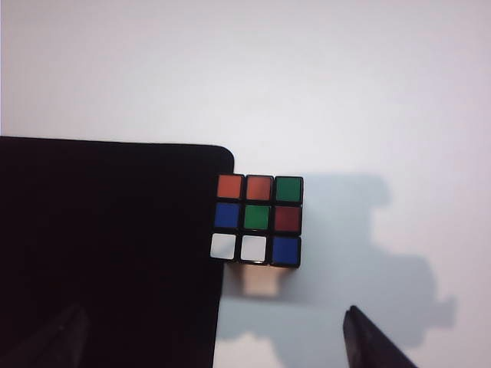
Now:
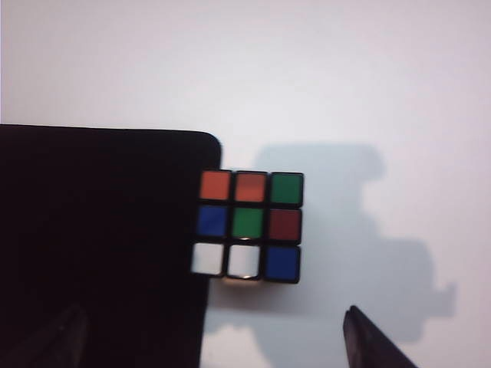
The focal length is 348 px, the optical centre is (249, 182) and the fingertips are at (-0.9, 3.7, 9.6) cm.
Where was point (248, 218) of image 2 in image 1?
[257, 213]
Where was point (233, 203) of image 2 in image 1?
[245, 201]
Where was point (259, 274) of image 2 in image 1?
[266, 259]
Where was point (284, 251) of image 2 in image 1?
[287, 240]
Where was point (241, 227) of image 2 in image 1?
[251, 220]
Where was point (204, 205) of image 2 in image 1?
[220, 203]
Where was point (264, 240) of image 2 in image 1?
[270, 231]
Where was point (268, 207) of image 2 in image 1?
[273, 204]
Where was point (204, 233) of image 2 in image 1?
[221, 225]
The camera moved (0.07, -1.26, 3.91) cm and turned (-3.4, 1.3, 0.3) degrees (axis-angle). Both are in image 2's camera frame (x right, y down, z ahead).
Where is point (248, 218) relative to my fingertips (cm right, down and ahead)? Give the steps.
Match in image 1: (257, 213)
Lens distortion: small
Corrected for the turn = (257, 213) rotated by (3.4, -1.3, -0.3) degrees = (249, 192)
Disparity in y = 192 - 218 = -26 px
Pixels from centre = 192 - 182 = 10 px
Depth = (focal length · move down - pixels from centre · move ahead) / disparity = (348 · (-1.26) - 10 · 3.91) / (-26) = (-438.48 - 39.1) / (-26) = -477.58 / (-26) = 18.4 cm
Right of the camera = (x - centre x) · depth / focal length = (248 - 249) · 18.4 / 348 = -0.1 cm
Down from the camera = (y - centre y) · depth / focal length = (218 - 182) · 18.4 / 348 = 1.9 cm
Offset = (right, down, depth) - fingertips = (-0.1, 1.9, 18.4) - (-0.9, 3.7, 9.6) = (0.8, -1.8, 8.8) cm
Between the fingers? no
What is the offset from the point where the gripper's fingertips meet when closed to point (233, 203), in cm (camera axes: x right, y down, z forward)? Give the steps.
Match in image 1: (245, 201)
Lens distortion: small
Corrected for the turn = (245, 201) rotated by (3.4, -1.3, -0.3) degrees = (237, 180)
Disparity in y = 180 - 203 = -23 px
Pixels from centre = 180 - 182 = -2 px
Depth = (focal length · move down - pixels from centre · move ahead) / disparity = (348 · (-1.26) - (-2) · 3.91) / (-23) = (-438.48 - (-7.82)) / (-23) = -430.66 / (-23) = 18.7 cm
Right of the camera = (x - centre x) · depth / focal length = (233 - 249) · 18.7 / 348 = -0.9 cm
Down from the camera = (y - centre y) · depth / focal length = (203 - 182) · 18.7 / 348 = 1.1 cm
Offset = (right, down, depth) - fingertips = (-0.9, 1.1, 18.7) - (-0.9, 3.7, 9.6) = (0.0, -2.6, 9.1) cm
Between the fingers? no
